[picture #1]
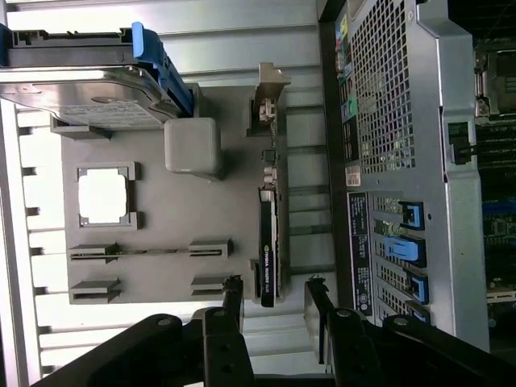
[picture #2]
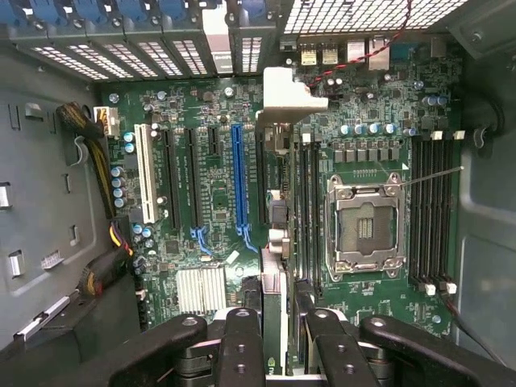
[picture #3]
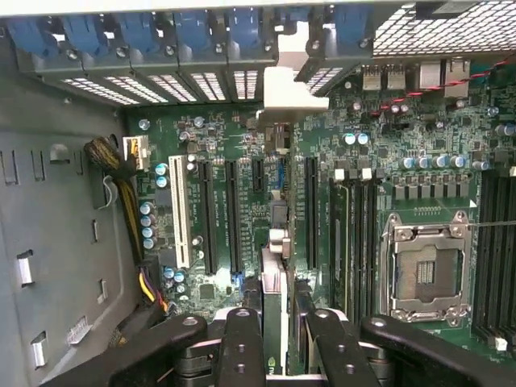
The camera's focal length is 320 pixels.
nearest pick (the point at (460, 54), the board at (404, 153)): The point at (460, 54).
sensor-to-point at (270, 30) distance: 130 mm.
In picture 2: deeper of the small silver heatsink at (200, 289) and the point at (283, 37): The small silver heatsink at (200, 289).
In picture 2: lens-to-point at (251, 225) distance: 296 mm.
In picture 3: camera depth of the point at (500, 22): 156 mm.
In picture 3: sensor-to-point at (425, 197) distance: 248 mm.
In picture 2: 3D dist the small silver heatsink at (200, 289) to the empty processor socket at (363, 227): 164 mm.
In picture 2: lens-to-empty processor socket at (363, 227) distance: 298 mm.
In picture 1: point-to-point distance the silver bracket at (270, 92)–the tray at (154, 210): 167 mm.
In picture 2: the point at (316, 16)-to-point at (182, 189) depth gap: 77 mm.
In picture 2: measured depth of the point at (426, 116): 287 mm.
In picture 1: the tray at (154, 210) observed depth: 308 mm.
